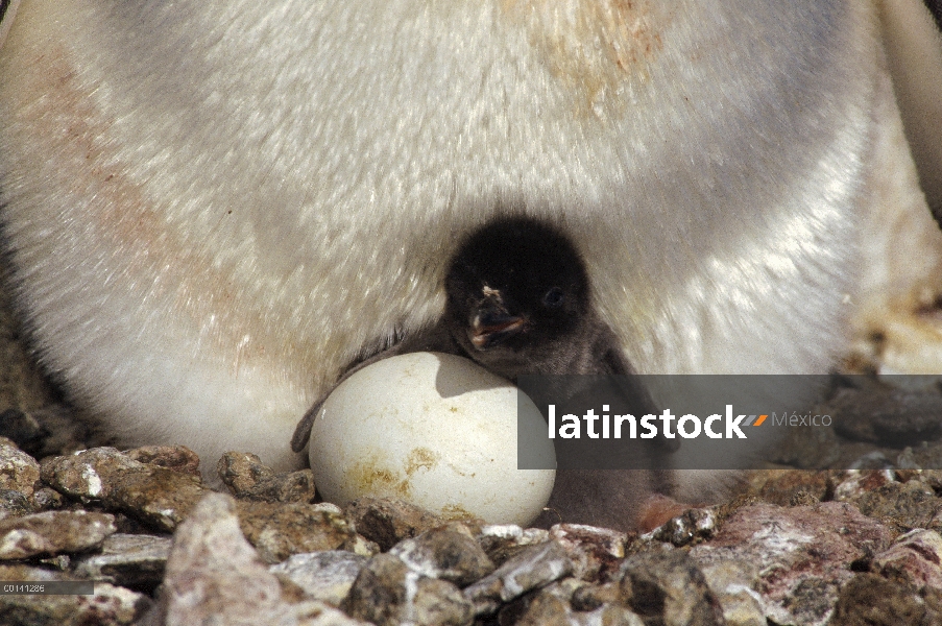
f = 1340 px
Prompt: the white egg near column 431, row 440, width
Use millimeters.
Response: Around 44 mm, I'd say.

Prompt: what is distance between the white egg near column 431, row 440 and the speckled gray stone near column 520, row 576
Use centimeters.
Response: Looks like 7.7 cm.

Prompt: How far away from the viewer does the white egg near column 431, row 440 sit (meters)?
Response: About 0.383 m.

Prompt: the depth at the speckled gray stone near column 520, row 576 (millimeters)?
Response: The depth is 314 mm.

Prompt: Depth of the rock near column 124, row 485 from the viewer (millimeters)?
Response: I'd say 366 mm.

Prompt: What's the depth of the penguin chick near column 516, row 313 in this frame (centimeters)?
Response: Depth: 39.7 cm.

